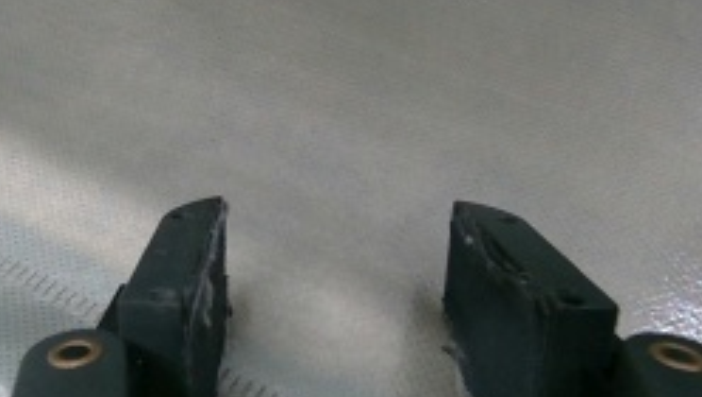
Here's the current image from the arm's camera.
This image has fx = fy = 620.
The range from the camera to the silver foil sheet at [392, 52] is 154 mm.
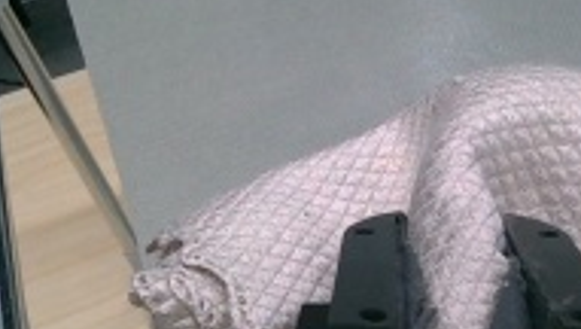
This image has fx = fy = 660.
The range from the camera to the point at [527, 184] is 123 mm.
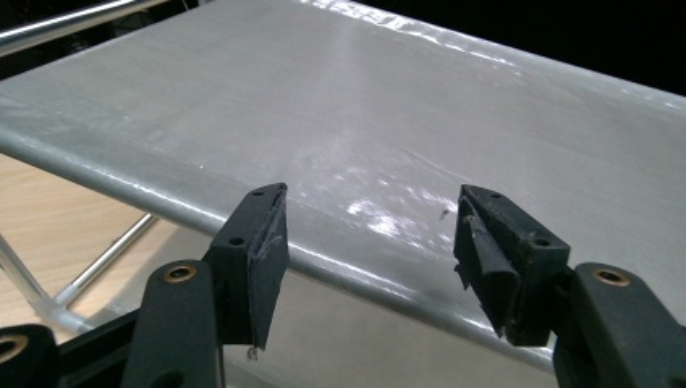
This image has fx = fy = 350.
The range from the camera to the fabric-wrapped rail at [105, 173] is 139 mm.
